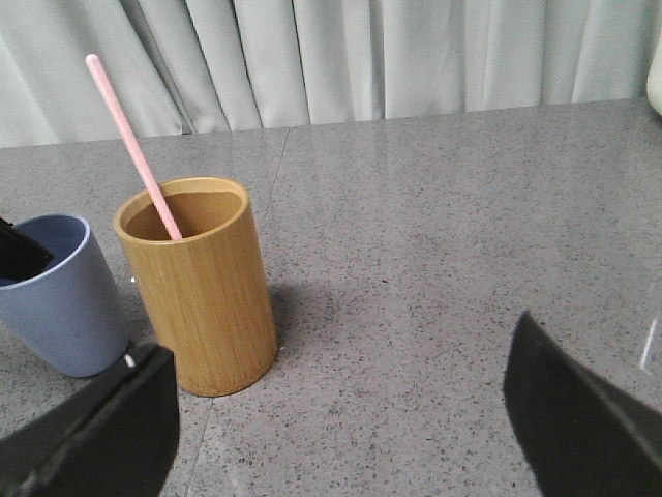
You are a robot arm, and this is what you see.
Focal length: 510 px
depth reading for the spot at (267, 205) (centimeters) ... 56.7
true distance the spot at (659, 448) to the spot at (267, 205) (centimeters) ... 51.4
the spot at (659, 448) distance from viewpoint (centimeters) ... 7.0
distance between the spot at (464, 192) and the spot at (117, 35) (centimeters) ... 49.8
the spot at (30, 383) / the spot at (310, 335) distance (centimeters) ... 21.1
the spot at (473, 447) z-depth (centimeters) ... 30.5
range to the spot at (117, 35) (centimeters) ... 68.2
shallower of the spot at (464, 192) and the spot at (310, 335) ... spot at (310, 335)
